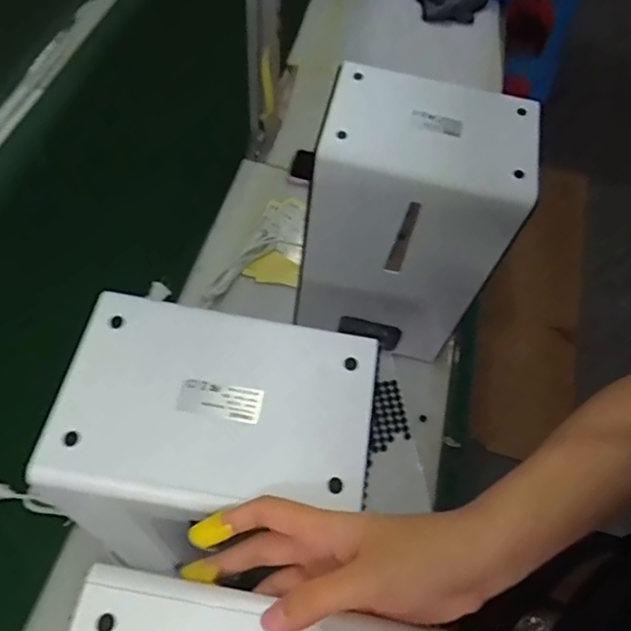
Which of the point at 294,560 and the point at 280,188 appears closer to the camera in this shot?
the point at 294,560

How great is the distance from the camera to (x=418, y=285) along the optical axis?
63.5 cm

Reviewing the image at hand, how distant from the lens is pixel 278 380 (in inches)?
17.49

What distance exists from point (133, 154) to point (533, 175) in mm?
759

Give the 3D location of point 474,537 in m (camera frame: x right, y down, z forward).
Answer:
(0.084, 0.116, 0.293)

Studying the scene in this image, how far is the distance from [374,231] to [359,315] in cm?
16.7

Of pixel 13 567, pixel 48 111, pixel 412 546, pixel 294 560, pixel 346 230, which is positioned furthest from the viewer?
pixel 48 111

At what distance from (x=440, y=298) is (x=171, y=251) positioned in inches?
24.96

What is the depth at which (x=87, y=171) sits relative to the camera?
1.028 meters

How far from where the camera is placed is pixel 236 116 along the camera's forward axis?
96.0 centimetres

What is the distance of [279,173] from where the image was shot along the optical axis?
3.110 ft

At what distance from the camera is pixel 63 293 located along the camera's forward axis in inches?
41.31

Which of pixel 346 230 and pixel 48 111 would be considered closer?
pixel 346 230

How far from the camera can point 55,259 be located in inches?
41.10

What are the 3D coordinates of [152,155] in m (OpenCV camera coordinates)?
(-0.300, -0.294, 1.030)

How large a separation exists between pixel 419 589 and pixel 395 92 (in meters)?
0.443

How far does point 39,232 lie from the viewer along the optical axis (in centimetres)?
102.3

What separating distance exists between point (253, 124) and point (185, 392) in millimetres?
703

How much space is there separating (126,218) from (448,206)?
73.8cm

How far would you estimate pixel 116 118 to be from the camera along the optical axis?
997 mm

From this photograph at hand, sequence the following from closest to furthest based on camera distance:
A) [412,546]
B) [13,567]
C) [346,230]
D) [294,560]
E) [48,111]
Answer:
1. [412,546]
2. [294,560]
3. [346,230]
4. [13,567]
5. [48,111]

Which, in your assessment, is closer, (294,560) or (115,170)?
(294,560)

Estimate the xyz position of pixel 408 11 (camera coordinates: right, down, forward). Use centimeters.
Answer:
(20.2, -66.1, 121.8)
